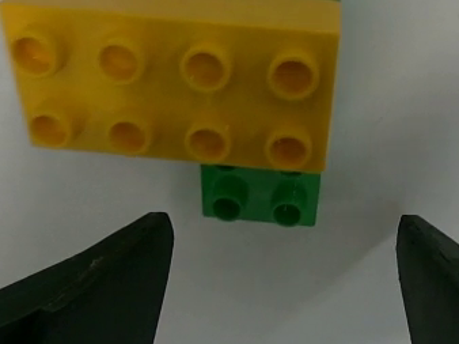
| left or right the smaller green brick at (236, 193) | left |
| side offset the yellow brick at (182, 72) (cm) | left by 1.6 |
